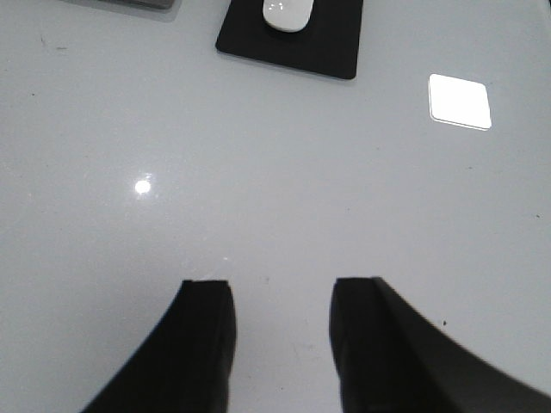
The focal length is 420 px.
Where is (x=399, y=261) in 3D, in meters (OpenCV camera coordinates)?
(0.111, 0.058, 0.375)

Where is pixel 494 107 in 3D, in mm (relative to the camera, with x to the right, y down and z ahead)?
(257, -103, 495)

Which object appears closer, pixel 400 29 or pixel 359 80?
pixel 359 80

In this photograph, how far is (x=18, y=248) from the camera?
0.338m

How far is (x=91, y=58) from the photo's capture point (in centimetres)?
45.3

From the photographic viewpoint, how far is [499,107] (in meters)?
0.497

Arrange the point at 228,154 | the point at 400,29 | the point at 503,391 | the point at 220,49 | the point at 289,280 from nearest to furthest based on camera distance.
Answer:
1. the point at 503,391
2. the point at 289,280
3. the point at 228,154
4. the point at 220,49
5. the point at 400,29

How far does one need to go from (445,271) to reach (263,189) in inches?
7.02

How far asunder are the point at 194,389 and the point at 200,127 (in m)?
0.371

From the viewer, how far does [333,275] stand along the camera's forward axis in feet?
1.183

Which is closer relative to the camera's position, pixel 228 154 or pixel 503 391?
pixel 503 391

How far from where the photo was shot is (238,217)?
1.239 ft

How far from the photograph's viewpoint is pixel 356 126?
45.3 cm

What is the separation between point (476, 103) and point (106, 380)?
467 millimetres

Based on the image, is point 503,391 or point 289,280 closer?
point 503,391

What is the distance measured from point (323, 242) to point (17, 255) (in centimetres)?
24.8

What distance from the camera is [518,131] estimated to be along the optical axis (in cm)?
48.1

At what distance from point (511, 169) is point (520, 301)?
14.8 centimetres

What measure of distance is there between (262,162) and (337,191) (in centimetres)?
7.8

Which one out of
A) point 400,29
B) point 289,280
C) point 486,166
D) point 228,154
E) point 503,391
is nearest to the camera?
point 503,391

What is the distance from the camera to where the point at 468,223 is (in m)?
0.407

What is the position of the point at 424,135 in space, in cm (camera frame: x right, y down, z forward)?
(16.4, -6.6, 45.9)

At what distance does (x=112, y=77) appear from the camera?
44.3cm
